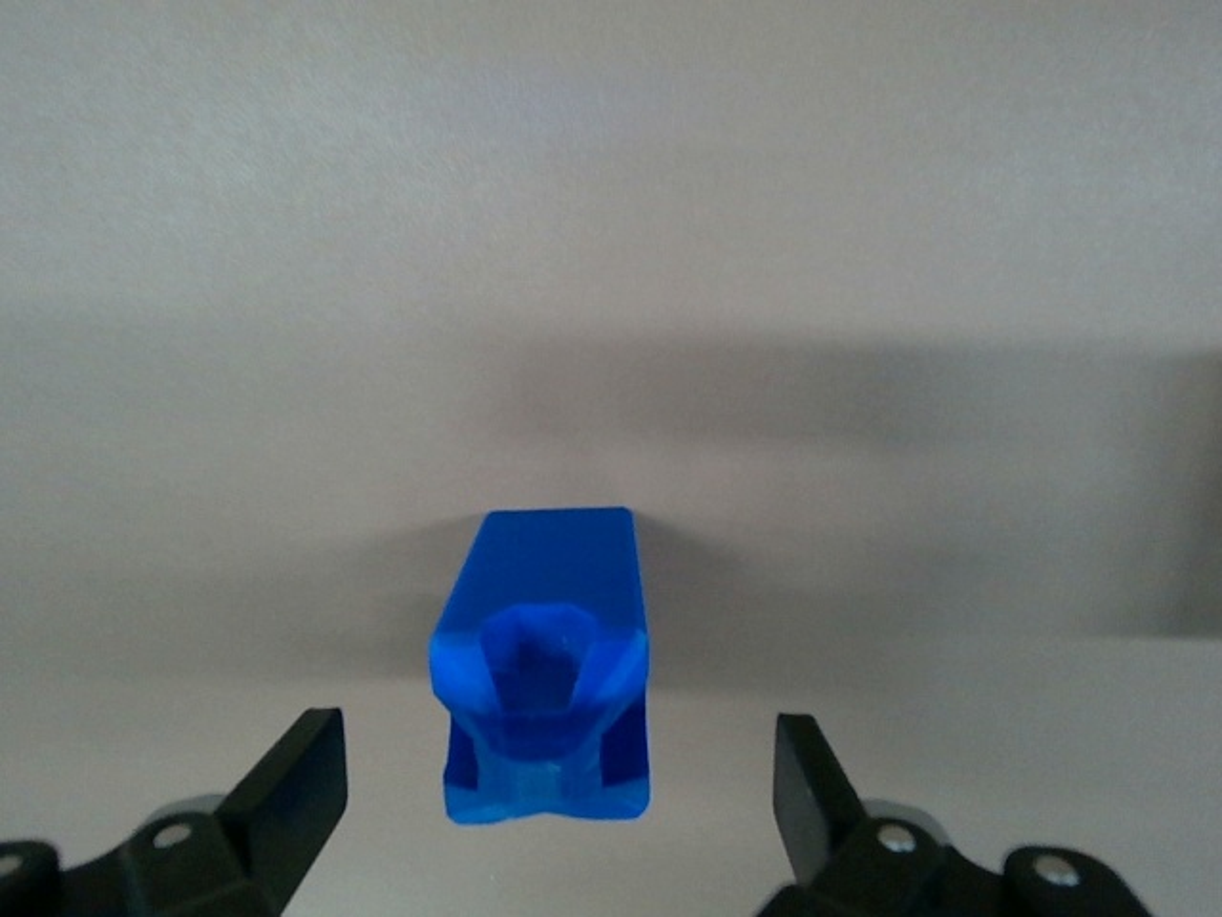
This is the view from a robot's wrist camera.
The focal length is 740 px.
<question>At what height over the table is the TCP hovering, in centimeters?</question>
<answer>about 8 centimeters</answer>
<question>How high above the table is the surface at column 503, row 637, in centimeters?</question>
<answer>about 8 centimeters</answer>
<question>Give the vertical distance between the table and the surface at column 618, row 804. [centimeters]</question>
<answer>about 9 centimeters</answer>
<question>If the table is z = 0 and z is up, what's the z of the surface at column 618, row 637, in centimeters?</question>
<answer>about 8 centimeters</answer>
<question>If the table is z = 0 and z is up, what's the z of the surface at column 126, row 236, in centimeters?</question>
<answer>about 0 centimeters</answer>
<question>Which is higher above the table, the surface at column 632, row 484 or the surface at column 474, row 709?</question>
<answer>the surface at column 474, row 709</answer>
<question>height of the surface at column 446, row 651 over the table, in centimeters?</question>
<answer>about 8 centimeters</answer>
